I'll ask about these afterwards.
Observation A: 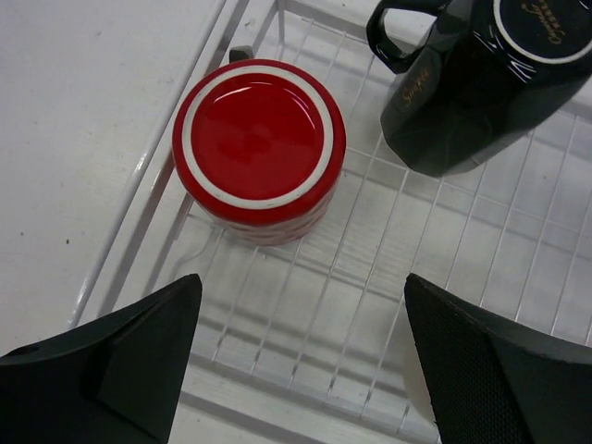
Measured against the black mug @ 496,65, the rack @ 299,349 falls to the left in the image.
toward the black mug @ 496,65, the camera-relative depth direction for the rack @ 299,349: closer
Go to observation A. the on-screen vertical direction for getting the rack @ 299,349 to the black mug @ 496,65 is up
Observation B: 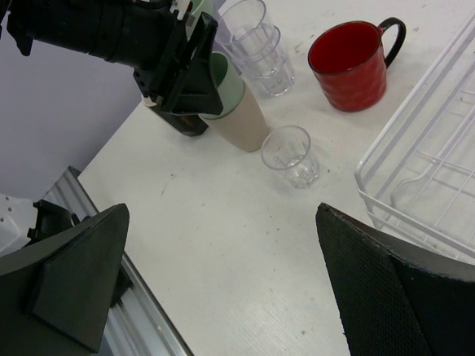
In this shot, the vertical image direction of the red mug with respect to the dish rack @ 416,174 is up.
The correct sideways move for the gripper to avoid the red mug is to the left.
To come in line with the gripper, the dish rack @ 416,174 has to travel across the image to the left.
